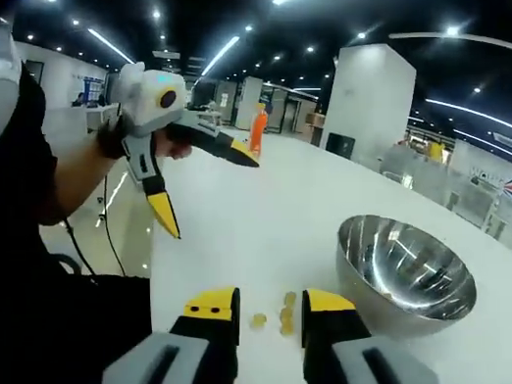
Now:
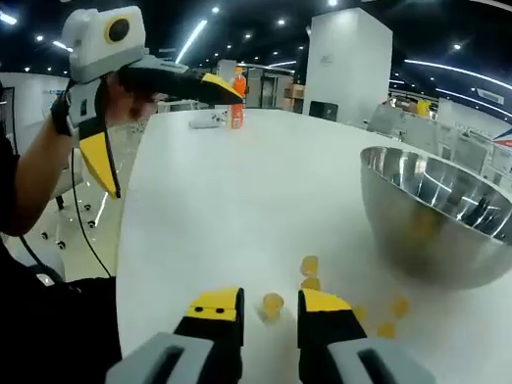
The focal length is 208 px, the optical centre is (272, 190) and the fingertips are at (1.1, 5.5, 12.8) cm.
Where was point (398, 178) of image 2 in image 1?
[372, 244]
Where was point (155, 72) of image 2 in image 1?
[194, 130]
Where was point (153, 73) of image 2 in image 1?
[192, 130]
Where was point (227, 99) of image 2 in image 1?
[249, 162]
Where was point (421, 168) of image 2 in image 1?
[394, 236]
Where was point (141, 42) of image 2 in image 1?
[181, 105]
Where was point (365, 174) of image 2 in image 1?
[337, 244]
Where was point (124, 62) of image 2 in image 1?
[170, 120]
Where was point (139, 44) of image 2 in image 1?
[182, 106]
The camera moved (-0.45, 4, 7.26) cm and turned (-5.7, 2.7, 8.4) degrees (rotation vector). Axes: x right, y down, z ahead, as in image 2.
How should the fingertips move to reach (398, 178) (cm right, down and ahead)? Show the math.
Match in image 1: (372, 244)
Lens distortion: too large to triangulate
Estimated depth ≈ 20.0 cm
Right of the camera ≈ 14.1 cm
Down from the camera ≈ -1.4 cm
From the fingertips = (right, down, depth) - fingertips = (14.1, -1.4, 20.0) - (1.1, 5.5, 12.8) = (13.0, -6.9, 7.2) cm
If I closed now, would that point be between the fingertips? no
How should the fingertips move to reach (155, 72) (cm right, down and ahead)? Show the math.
Match in image 1: (194, 130)
Lens distortion: too large to triangulate
Estimated depth ≈ 16.1 cm
Right of the camera ≈ -11.9 cm
Down from the camera ≈ -12.2 cm
From the fingertips = (right, down, depth) - fingertips = (-11.9, -12.2, 16.1) - (1.1, 5.5, 12.8) = (-13.0, -17.7, 3.3) cm
If I closed now, would that point be between the fingertips? no
